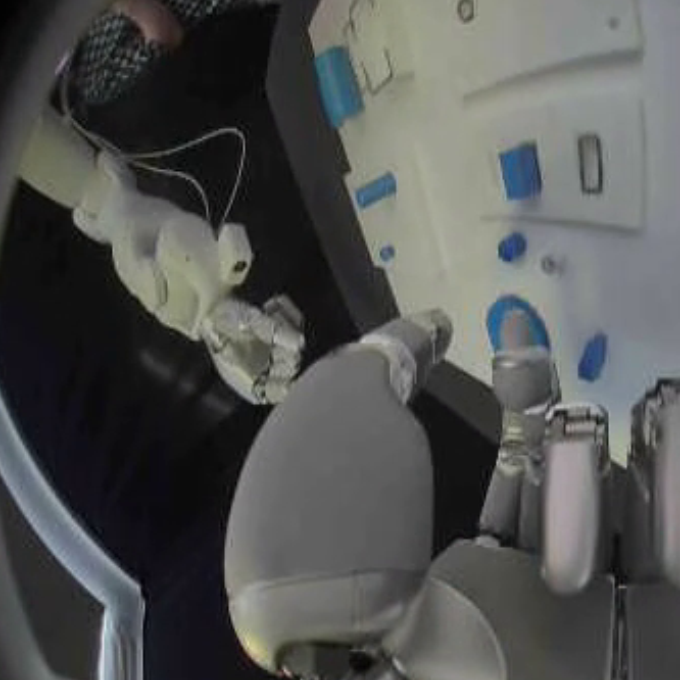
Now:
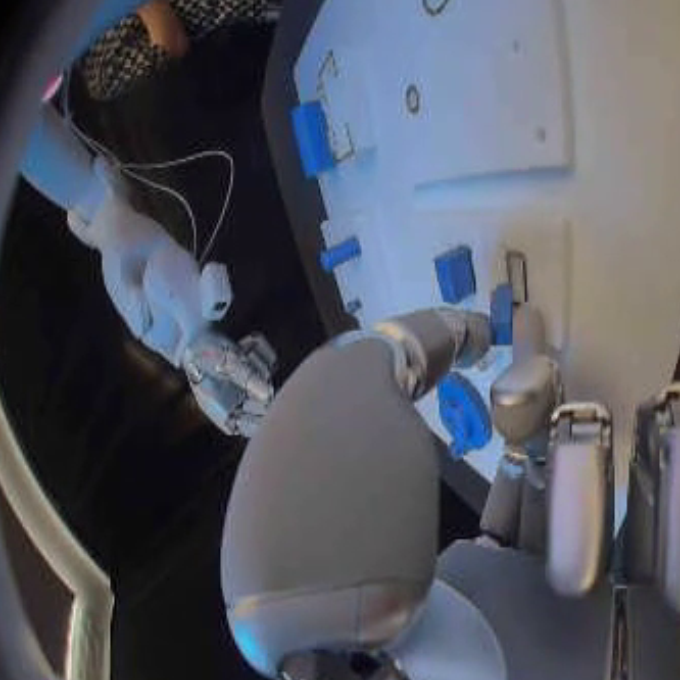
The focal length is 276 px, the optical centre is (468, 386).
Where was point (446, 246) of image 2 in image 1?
[507, 145]
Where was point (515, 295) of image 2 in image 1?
[588, 180]
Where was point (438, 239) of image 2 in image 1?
[496, 142]
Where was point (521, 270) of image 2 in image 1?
[595, 152]
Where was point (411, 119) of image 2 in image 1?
[463, 29]
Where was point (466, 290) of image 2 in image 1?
[532, 187]
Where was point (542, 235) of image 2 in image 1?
[615, 117]
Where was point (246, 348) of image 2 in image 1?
[269, 310]
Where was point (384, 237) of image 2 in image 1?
[426, 163]
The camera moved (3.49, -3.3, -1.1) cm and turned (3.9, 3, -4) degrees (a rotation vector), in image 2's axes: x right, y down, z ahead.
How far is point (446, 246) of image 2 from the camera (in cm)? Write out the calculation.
In image 1: (507, 145)
Lens distortion: too large to triangulate
Depth ≈ 15.9 cm
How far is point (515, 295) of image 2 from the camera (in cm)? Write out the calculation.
In image 1: (588, 180)
Lens distortion: too large to triangulate
Depth ≈ 13.5 cm
